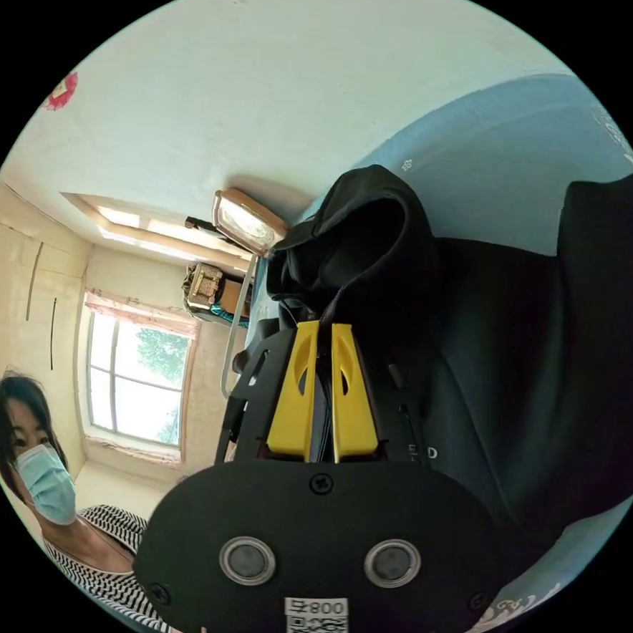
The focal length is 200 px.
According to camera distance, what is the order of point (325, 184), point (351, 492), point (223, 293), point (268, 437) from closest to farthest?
point (351, 492) < point (268, 437) < point (325, 184) < point (223, 293)

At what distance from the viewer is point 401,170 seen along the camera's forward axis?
0.887 ft

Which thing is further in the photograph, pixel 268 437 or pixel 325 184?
pixel 325 184

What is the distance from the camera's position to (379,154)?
33.6cm

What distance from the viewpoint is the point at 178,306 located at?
90.75 inches

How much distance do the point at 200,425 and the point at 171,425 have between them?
0.517 metres

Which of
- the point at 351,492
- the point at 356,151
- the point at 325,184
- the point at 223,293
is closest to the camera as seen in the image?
the point at 351,492

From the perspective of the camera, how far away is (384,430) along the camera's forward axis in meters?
0.060

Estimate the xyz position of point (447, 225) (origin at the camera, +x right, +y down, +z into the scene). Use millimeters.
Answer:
(145, -105, 185)

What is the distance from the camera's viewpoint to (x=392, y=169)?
0.290 meters

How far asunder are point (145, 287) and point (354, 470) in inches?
121.24

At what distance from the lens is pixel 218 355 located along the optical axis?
2.581 meters

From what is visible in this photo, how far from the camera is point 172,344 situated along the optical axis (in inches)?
94.47

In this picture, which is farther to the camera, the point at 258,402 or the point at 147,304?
the point at 147,304

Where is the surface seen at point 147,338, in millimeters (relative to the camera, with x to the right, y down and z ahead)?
(-2353, 256, 2227)

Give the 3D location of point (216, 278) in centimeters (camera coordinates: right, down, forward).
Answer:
(-102.5, -39.5, 192.7)

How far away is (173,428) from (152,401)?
52.8 cm

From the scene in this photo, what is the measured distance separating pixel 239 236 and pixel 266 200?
1.000 ft

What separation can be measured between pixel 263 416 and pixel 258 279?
1.027 m

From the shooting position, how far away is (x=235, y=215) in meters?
0.727

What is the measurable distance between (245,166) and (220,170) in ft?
0.331

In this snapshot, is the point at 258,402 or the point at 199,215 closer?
the point at 258,402

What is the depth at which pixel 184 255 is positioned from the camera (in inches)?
68.16
